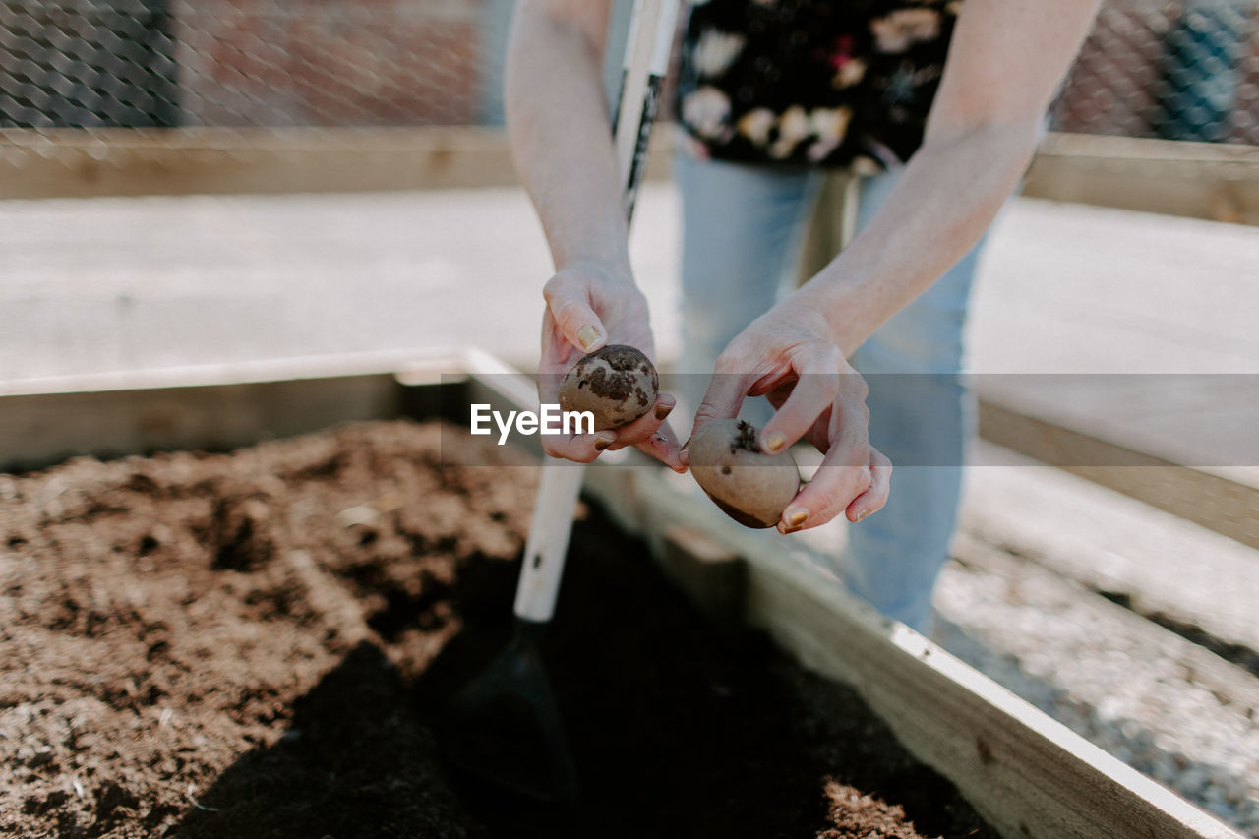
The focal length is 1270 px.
longest extent of the seed potato @ (x=743, y=472): 0.07 m.
